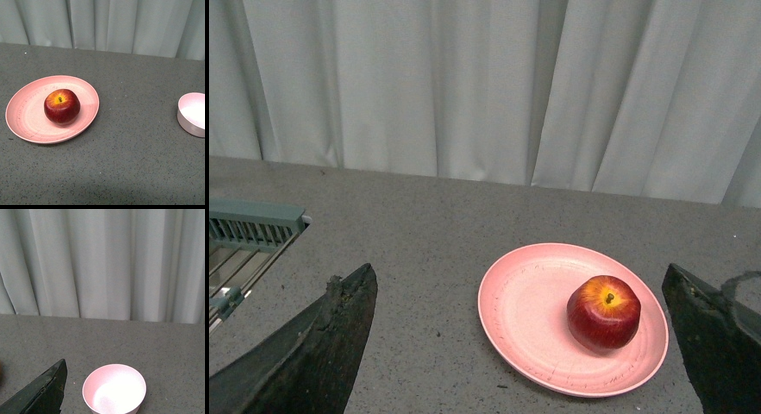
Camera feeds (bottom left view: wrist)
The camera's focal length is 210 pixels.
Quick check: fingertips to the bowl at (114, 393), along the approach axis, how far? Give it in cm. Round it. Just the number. 22
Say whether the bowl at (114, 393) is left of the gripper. yes
